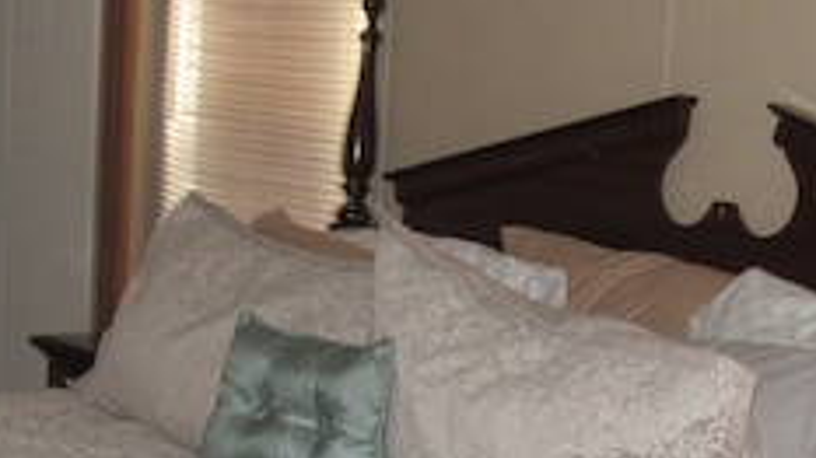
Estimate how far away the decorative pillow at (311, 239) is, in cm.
320.9
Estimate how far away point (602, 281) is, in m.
2.966
